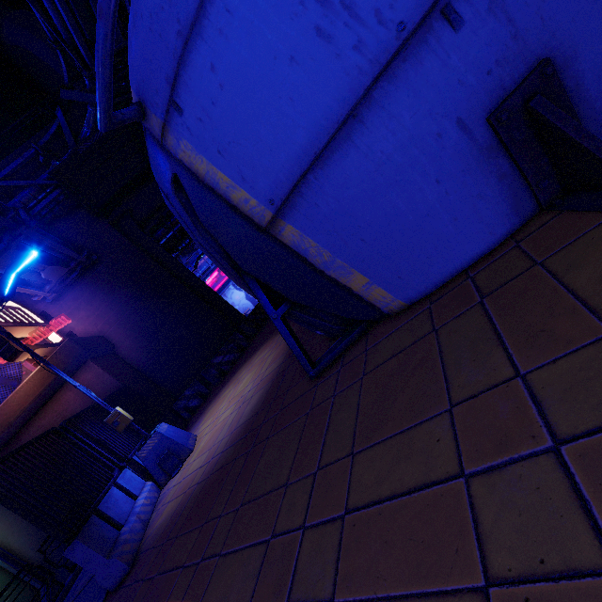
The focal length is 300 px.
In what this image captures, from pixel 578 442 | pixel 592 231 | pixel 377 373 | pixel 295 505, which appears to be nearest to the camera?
pixel 578 442

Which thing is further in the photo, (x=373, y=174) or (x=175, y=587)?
(x=175, y=587)

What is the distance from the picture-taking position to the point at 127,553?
5.06m

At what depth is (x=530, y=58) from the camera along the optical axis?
202 cm

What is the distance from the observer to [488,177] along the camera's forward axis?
2.38m

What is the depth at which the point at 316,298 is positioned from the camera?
3605mm

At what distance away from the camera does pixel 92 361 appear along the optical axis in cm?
1224

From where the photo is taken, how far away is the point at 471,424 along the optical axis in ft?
5.55

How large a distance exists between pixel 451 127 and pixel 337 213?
1.03 metres

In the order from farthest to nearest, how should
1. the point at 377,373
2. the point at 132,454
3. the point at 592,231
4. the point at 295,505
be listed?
the point at 132,454, the point at 377,373, the point at 295,505, the point at 592,231

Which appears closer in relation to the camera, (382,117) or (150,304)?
(382,117)

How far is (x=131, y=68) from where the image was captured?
11.8ft

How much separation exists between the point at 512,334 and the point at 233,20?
303 cm

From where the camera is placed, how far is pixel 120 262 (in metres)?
15.5

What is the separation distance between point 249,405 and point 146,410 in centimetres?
704

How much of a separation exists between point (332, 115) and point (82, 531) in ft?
22.8

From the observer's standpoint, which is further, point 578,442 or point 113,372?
point 113,372

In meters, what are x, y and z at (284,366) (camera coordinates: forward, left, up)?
(6.01, 0.33, -1.30)

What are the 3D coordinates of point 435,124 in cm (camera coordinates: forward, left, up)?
(220, -98, 129)

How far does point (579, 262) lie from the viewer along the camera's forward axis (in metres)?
1.87

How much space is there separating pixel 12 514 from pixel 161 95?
1591cm

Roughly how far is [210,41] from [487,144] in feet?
7.68

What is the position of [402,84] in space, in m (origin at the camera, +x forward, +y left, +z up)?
(2.12, -0.71, 1.52)
